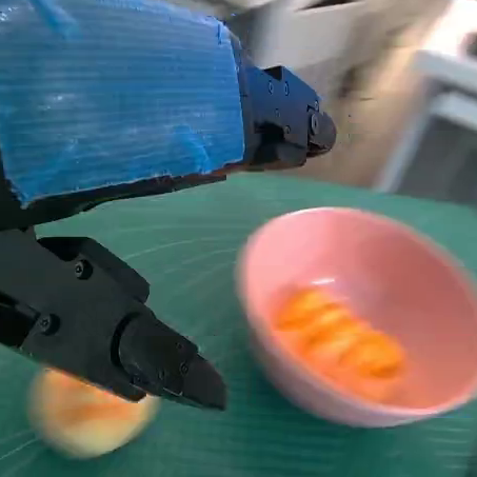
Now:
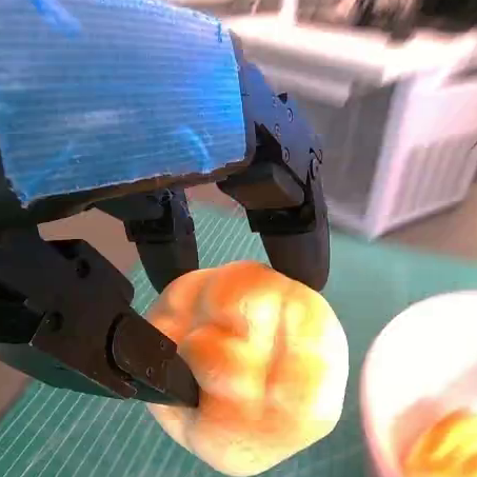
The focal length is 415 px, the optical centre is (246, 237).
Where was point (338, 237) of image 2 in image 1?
hidden
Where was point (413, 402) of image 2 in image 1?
[280, 285]
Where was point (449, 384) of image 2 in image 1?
[304, 270]
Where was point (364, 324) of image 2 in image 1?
[244, 234]
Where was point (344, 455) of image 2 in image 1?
[235, 327]
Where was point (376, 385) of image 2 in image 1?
[254, 275]
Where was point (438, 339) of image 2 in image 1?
[296, 239]
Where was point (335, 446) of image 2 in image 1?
[228, 323]
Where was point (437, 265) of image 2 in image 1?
[298, 183]
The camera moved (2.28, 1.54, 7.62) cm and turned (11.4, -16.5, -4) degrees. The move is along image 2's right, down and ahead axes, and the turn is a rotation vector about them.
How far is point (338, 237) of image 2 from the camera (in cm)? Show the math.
Same point in image 1: hidden, so can't triangulate
Depth by eye: about 49.7 cm
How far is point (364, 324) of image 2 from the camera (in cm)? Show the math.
Same point in image 1: (244, 234)
Lens distortion: small
Without the rotation = (244, 234) rotated by (-11.4, 16.5, 4) degrees = (365, 324)
Shift in x = 365 - 364 = 1 px, too small to triangulate
Depth by eye: about 37.9 cm
